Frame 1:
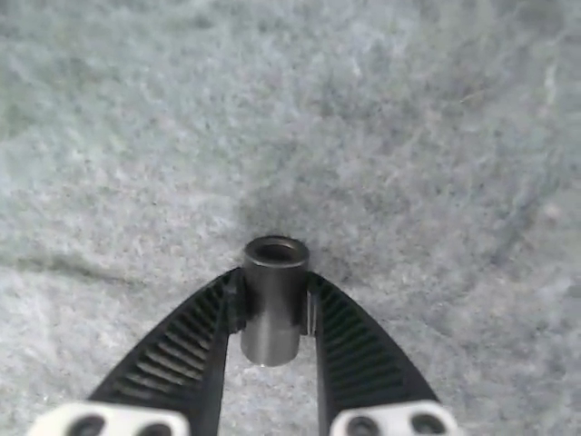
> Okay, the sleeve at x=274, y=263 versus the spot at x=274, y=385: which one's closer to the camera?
the sleeve at x=274, y=263
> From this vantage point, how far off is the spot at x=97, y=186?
11.4 centimetres
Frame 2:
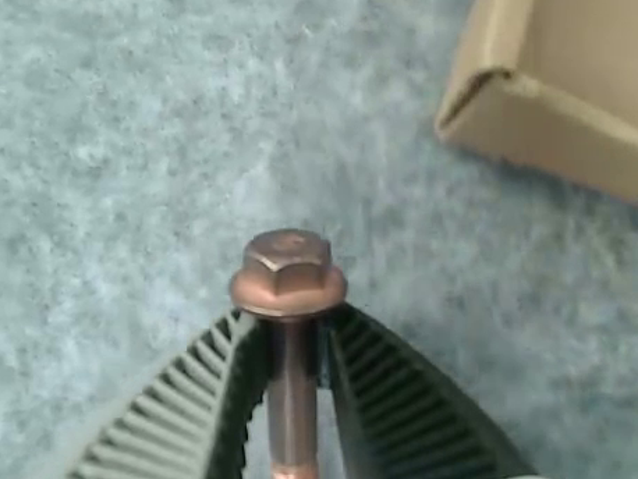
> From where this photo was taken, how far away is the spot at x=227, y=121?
15.1 centimetres
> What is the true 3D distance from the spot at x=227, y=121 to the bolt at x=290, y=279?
5.8 centimetres
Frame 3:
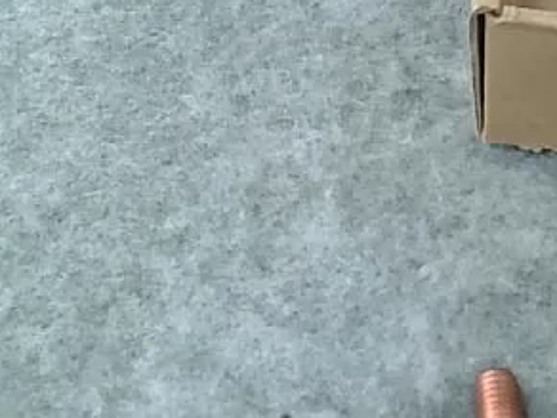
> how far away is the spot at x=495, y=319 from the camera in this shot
17.7 centimetres
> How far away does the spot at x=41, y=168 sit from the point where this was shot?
23.7 centimetres
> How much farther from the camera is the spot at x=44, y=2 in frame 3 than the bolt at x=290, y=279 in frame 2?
16.6 centimetres
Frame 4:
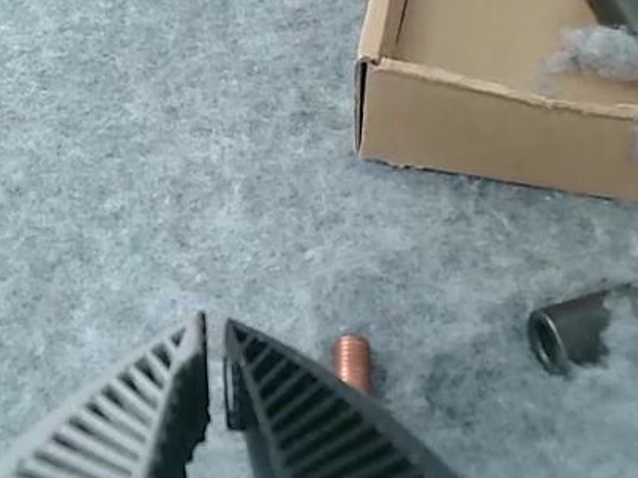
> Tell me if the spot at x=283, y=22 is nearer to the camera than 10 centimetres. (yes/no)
no
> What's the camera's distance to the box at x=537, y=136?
18.5 centimetres
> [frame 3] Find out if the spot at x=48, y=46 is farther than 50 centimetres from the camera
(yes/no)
no
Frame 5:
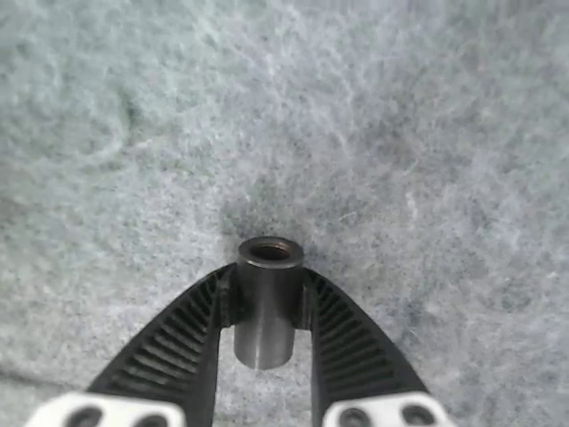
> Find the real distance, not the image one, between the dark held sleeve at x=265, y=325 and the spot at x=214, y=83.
6.6 centimetres
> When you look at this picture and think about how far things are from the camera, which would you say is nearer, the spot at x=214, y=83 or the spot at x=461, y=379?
the spot at x=214, y=83
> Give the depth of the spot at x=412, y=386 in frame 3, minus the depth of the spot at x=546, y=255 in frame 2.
3.2 centimetres
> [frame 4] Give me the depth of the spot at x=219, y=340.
19.2 centimetres
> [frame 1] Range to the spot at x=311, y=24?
9.7 centimetres
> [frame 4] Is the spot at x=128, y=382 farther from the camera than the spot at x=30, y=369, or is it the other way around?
the spot at x=30, y=369
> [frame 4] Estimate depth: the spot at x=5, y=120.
23.9 centimetres
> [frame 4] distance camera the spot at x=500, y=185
21.0 centimetres
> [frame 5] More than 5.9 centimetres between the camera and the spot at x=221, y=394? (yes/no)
yes
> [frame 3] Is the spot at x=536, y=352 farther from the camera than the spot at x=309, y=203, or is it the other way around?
the spot at x=309, y=203
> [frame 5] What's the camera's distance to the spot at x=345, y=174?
11.2 centimetres
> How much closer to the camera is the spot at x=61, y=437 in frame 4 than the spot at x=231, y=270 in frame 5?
2.3 centimetres
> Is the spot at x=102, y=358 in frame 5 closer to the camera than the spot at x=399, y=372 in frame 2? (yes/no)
no
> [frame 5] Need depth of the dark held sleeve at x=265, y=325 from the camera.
11.0 centimetres
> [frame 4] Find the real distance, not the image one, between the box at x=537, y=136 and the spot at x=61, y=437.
13.9 centimetres
